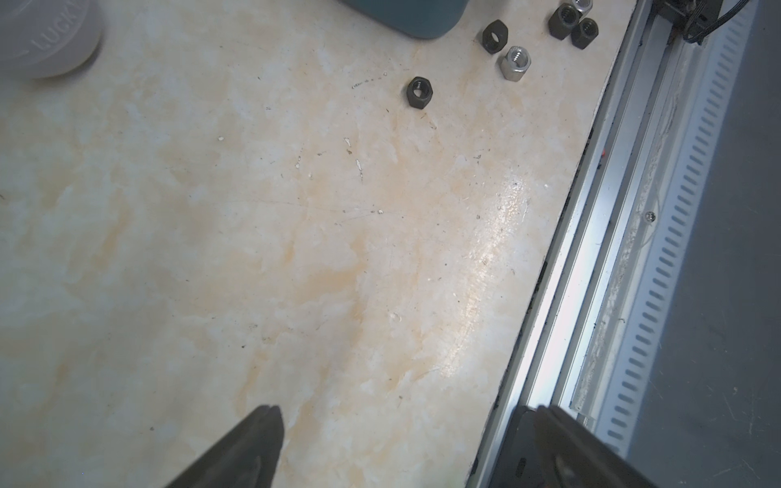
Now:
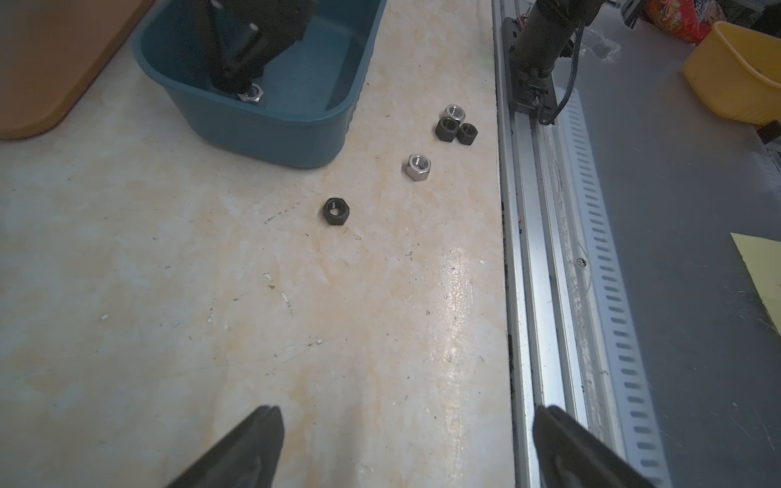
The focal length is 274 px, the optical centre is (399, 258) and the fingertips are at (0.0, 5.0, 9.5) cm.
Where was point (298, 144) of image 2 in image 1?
[413, 5]
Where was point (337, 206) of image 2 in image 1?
[421, 87]
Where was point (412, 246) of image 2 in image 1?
[483, 150]
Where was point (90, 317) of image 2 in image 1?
[211, 136]
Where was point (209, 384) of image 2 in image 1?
[293, 217]
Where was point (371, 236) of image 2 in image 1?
[446, 129]
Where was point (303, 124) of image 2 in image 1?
out of view
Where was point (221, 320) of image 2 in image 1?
[306, 169]
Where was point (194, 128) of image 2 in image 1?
out of view
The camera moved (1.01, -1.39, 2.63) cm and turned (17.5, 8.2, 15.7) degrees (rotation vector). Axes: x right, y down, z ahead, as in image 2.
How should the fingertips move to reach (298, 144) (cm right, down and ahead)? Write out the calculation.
Same point in image 1: (413, 5)
Lens distortion: small, but non-square pixels can throw off triangulation
Depth ≈ 22.9 cm
Right of the camera ≈ -8.5 cm
Down from the camera ≈ -9.0 cm
From the fingertips = (right, down, depth) - fingertips = (-8.5, -9.0, 22.9) - (0.0, 5.0, 9.5) = (-8.5, -14.0, 13.4) cm
Would the fingertips close on that exact spot? no
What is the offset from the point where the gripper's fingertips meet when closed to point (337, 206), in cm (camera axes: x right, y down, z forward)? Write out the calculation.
Same point in image 1: (421, 87)
Lens distortion: small, but non-square pixels can throw off triangulation
Depth ≈ 24.5 cm
Right of the camera ≈ -5.6 cm
Down from the camera ≈ -4.3 cm
From the fingertips = (right, down, depth) - fingertips = (-5.6, -4.3, 24.5) - (0.0, 5.0, 9.5) = (-5.6, -9.3, 15.0) cm
Would the fingertips close on that exact spot? no
